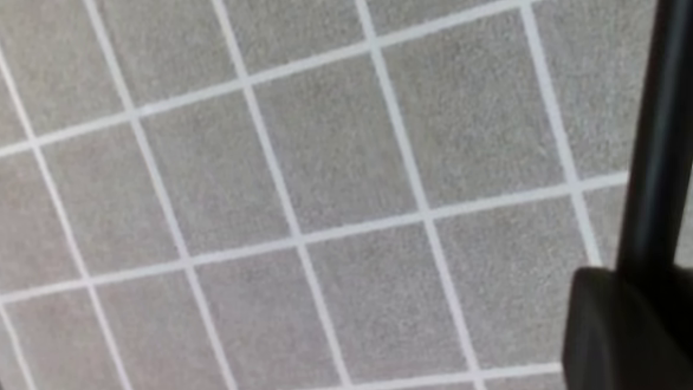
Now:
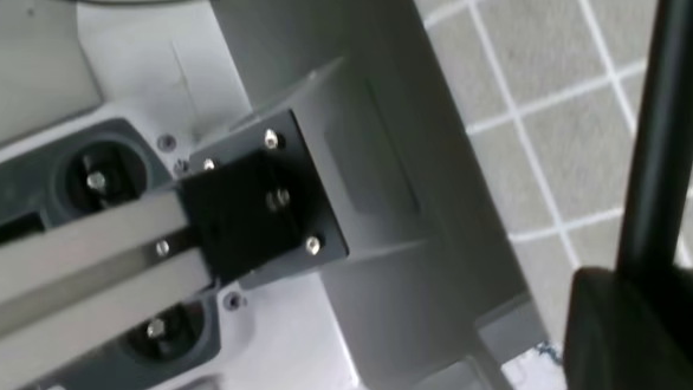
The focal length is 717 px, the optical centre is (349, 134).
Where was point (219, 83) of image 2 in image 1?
out of view
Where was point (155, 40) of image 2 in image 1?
out of view
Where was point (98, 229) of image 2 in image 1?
out of view
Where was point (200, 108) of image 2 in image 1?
out of view
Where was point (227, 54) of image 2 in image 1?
out of view
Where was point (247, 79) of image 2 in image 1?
out of view
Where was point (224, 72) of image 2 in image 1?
out of view
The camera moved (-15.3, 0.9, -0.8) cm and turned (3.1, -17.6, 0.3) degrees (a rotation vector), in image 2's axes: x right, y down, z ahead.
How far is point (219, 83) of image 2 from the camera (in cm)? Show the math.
Same point in image 1: out of view, so can't triangulate
Depth: about 39.6 cm
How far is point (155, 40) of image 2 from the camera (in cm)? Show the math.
Same point in image 1: out of view, so can't triangulate
Depth: about 40.1 cm
